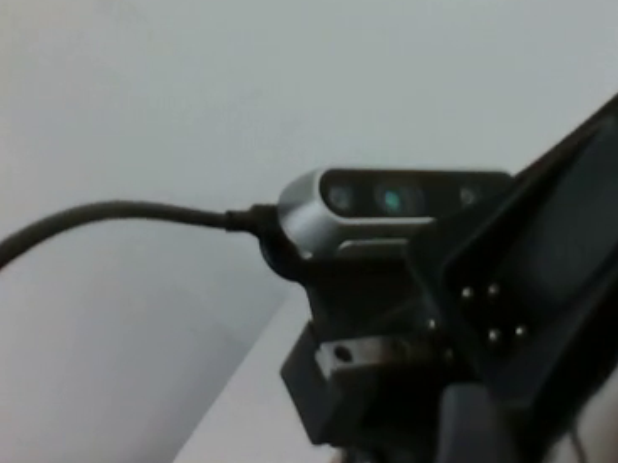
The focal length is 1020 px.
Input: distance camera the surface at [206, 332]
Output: 0.851 meters.
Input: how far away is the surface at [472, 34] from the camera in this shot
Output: 0.689 meters.
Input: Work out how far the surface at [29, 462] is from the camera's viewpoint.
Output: 0.892 meters.
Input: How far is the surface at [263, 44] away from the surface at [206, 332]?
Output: 0.258 meters.
